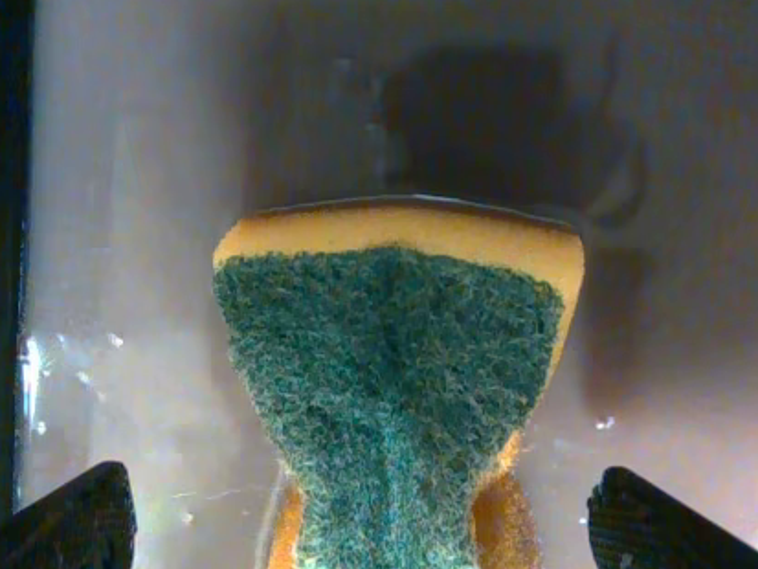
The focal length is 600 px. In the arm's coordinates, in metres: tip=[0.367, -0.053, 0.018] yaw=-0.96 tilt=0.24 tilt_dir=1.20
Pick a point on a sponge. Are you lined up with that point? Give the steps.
Sponge: pixel (397, 301)
Where the gripper would land: (356, 496)
Error right in the picture ~ 0.005 m
Error up in the picture ~ 0.034 m
Picture right, in the arm's axes = (cos(yaw), sin(yaw)) = (cos(-0.96), sin(-0.96)) = (0.574, -0.819)
Picture up, in the arm's axes = (-sin(yaw), cos(yaw)) = (0.819, 0.574)
Move = error right * picture right + error up * picture up = 0.005 * (0.574, -0.819) + 0.034 * (0.819, 0.574) = (0.031, 0.015) m
Target = tip + move = (0.367, -0.053) + (0.031, 0.015) = (0.398, -0.038) m
Distance to move = sqrt(0.031**2 + 0.015**2) = 0.034 m
Lined up (within 0.02 m)? 0.034 >= 0.02, so no
